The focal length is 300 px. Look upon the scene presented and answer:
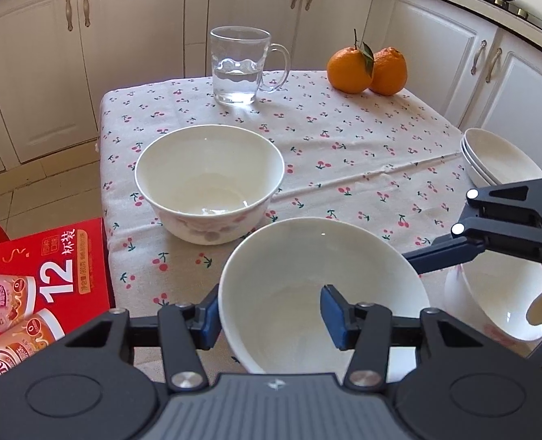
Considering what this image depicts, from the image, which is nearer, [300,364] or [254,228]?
[300,364]

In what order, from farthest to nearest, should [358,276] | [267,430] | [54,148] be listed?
[54,148], [358,276], [267,430]

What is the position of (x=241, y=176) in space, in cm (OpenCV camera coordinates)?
(-2.6, -3.7, 26.1)

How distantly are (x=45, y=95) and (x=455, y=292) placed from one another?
3.968 ft

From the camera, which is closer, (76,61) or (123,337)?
(123,337)

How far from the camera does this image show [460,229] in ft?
0.478

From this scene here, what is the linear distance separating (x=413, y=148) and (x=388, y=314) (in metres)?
0.347

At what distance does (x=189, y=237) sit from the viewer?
0.668ft

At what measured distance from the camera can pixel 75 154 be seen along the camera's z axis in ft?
3.319

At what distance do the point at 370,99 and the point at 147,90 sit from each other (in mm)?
361

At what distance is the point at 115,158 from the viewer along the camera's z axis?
11.20 inches

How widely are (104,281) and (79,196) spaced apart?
3.160ft

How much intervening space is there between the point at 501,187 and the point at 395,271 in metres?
0.084

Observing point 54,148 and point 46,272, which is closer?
point 46,272

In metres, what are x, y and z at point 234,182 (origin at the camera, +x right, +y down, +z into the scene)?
(-0.033, -0.034, 0.267)

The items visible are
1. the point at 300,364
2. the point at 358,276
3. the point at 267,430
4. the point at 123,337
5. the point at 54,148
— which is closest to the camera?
the point at 267,430

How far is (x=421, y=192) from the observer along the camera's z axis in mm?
309

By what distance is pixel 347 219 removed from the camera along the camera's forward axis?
26.7 cm

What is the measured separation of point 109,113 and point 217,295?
34.0 cm

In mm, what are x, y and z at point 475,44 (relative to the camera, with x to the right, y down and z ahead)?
(698, -603, 731)

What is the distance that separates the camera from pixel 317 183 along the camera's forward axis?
29.3cm

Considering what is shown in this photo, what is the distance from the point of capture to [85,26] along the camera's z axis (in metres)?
0.695

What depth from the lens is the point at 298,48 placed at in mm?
1136
